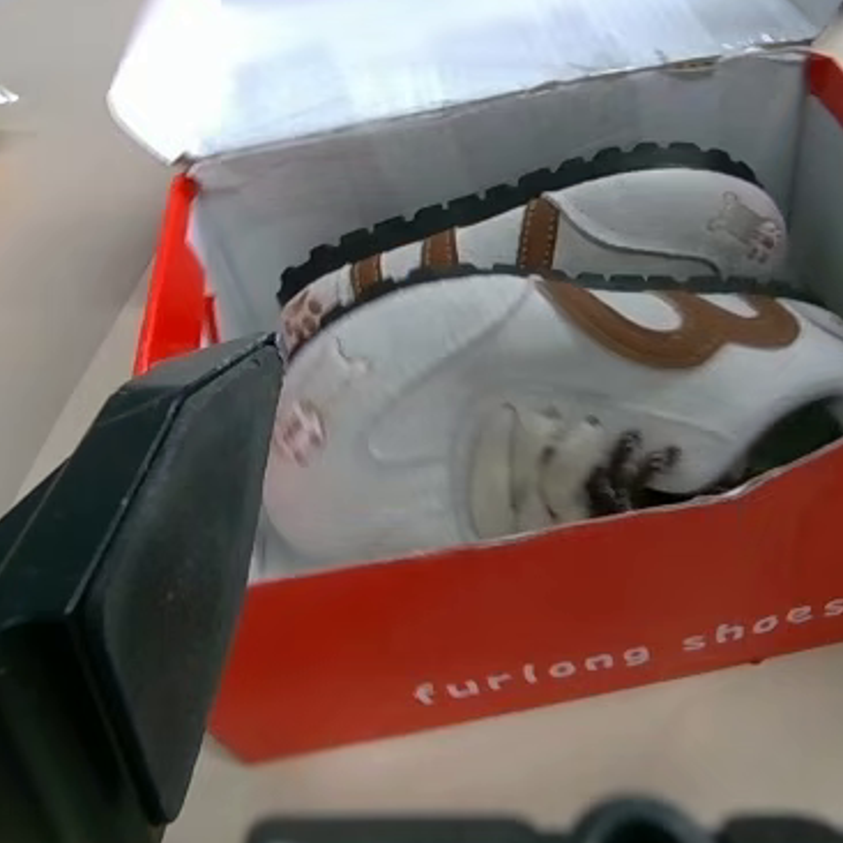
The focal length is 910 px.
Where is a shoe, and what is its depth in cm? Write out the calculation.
Location: (650, 210)
Opposite edges: (283, 278), (775, 202)
Apparent size = sqrt((775 - 283)^2 + (278 - 202)^2) = 498 px
True size: about 12.0 cm
Depth = focal length * true size / apparent size = 910 * 12.0 / 498 = 21.9 cm
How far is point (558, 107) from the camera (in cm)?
23.8
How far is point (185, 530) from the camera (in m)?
0.07
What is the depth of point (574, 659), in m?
0.19
